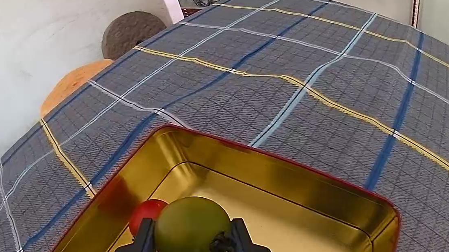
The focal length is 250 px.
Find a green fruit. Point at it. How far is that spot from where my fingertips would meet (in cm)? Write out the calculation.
Where the fingertips would meet: at (194, 230), depth ≈ 12.9 cm
Green fruit: at (193, 239), depth ≈ 10.1 cm
Forward = object depth − fingertip depth = 10.1 − 12.9 = -2.8 cm
Right of the fingertips ≈ -0.1 cm
Down from the fingertips ≈ -0.4 cm
Straight-line distance = √(forward² + right² + down²) = √((-2.8)² + (-0.1)² + (-0.4)²) = 2.8 cm
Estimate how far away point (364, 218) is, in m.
0.121
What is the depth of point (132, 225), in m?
0.167
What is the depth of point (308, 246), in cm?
14.5
